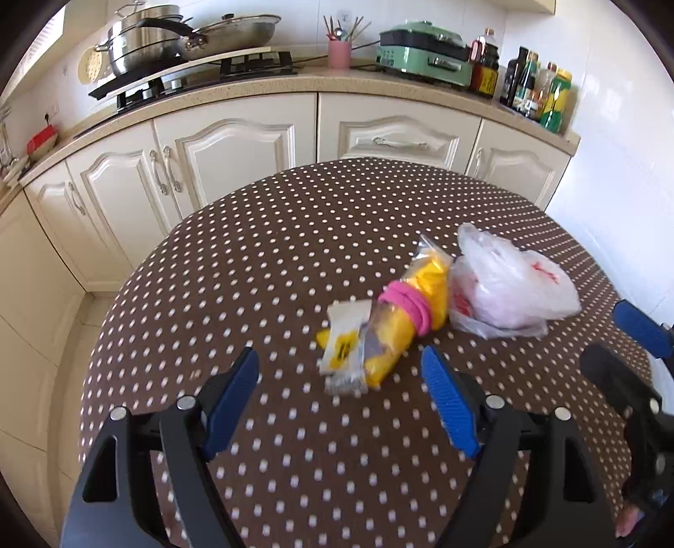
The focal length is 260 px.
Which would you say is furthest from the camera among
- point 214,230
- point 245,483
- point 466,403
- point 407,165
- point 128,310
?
point 407,165

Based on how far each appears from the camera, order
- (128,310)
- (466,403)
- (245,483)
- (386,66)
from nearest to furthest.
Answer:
1. (466,403)
2. (245,483)
3. (128,310)
4. (386,66)

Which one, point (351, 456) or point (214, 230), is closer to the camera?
point (351, 456)

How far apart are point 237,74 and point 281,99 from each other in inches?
11.39

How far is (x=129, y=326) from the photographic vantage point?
0.14m

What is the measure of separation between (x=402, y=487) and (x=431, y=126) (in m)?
0.65

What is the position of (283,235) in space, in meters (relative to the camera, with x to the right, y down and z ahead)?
(-0.045, -0.038, 0.205)

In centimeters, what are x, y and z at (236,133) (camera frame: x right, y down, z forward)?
(-23.6, -34.1, 49.4)

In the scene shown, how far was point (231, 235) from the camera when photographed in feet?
0.67

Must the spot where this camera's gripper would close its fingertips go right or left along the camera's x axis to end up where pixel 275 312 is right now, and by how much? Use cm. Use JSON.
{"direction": "left", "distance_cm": 4.0}

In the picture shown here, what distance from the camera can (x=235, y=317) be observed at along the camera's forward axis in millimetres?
154

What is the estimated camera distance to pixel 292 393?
0.417 feet

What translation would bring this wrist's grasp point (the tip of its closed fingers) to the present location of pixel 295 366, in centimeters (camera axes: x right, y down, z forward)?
(-2.4, 1.2, 0.7)

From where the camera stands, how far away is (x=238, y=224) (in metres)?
0.21

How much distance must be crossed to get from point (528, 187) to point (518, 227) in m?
0.61

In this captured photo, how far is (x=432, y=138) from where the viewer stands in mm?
536

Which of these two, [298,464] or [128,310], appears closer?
[298,464]

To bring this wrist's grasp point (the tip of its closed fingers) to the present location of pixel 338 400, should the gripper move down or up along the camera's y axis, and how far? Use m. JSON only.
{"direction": "down", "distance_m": 0.028}

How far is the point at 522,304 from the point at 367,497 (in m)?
0.14

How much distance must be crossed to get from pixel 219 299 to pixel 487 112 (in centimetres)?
68.5

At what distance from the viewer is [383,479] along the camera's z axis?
0.326 feet

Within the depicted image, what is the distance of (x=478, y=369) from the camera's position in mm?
139

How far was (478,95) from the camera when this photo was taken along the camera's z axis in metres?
0.61

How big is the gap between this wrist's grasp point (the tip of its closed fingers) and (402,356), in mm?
41

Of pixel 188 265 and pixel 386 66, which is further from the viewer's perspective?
pixel 386 66

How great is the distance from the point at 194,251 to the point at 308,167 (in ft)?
0.55

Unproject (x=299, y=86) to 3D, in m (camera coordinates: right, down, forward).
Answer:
(-0.083, -0.403, 0.421)
